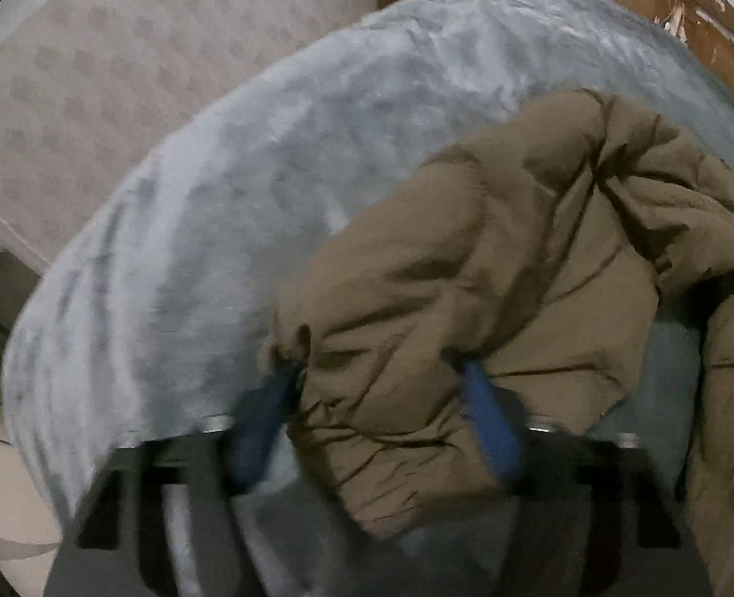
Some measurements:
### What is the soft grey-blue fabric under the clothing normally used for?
It looks like a plush blanket or cover, used for warmth and comfort.

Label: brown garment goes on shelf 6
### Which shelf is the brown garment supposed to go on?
Shelf 6

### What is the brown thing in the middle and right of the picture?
A piece of brown padded clothing, likely a jacket

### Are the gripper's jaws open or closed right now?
The gripper is open, with a gap between its two blue-tipped jaws.

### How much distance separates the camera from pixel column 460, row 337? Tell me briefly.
Maybe 110 millimetres.

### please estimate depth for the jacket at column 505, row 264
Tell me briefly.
Depth: 117 millimetres.

